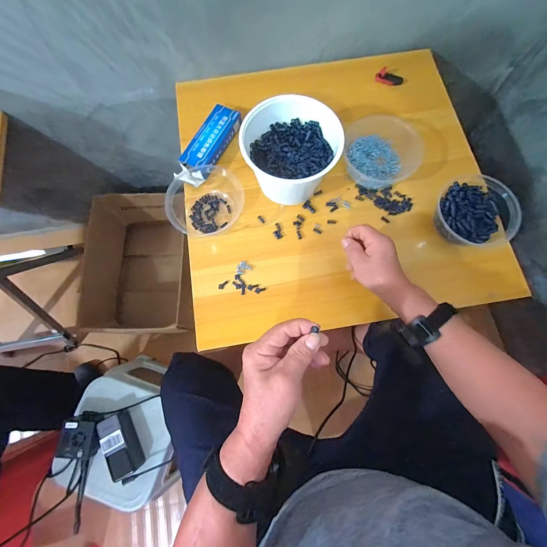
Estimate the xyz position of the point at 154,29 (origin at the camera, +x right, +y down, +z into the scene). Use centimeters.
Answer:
(-22.7, -46.5, 51.6)

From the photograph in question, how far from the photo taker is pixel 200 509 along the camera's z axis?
0.832 ft

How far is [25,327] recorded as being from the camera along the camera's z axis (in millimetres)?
1012

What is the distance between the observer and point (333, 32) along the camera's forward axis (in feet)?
1.848

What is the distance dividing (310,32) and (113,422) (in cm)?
95.9

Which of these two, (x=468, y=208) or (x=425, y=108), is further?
(x=425, y=108)

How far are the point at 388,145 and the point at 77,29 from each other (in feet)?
2.007

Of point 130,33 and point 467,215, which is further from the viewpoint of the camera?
point 130,33

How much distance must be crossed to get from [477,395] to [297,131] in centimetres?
48.6

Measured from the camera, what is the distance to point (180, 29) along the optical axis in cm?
52.2

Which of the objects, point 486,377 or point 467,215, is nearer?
point 486,377

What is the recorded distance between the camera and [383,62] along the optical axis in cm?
63.4

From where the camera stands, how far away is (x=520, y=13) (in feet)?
1.999

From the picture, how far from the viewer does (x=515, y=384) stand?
1.020ft

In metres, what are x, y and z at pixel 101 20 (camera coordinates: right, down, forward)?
(-0.307, -0.452, 0.484)

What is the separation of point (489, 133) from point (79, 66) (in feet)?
3.563

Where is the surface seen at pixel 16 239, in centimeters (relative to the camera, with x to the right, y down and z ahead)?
(-91.1, -11.9, 95.8)

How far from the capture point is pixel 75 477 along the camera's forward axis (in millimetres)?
640

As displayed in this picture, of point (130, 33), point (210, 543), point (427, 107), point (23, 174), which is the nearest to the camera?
point (210, 543)

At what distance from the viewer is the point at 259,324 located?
480 mm

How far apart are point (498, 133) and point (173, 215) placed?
0.954 m

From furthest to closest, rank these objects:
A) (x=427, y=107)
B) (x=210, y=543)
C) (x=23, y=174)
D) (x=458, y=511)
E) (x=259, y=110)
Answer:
1. (x=23, y=174)
2. (x=427, y=107)
3. (x=259, y=110)
4. (x=458, y=511)
5. (x=210, y=543)

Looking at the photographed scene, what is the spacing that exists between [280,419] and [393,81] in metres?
0.686
